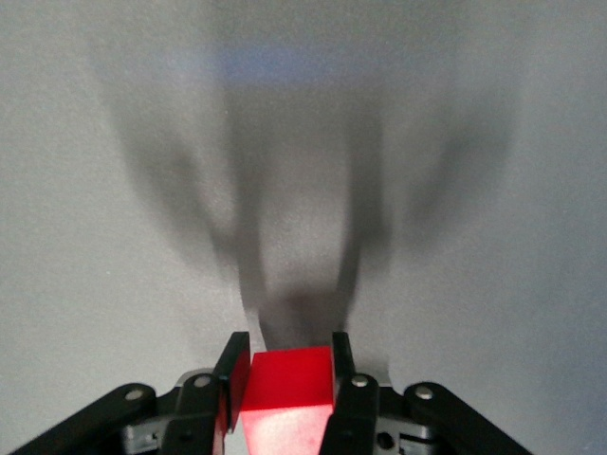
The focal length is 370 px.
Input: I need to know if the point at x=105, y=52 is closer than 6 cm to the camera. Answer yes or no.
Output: No.
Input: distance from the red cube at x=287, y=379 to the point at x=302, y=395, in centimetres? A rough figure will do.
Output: 1
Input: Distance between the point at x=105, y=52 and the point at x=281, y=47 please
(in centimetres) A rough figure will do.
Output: 5
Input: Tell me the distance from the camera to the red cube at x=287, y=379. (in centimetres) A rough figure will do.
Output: 14
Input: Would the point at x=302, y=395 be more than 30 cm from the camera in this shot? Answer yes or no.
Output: No.
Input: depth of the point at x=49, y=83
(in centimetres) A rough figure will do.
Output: 12
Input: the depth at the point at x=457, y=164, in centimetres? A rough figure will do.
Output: 14
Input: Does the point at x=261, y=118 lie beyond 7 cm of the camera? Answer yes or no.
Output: Yes.
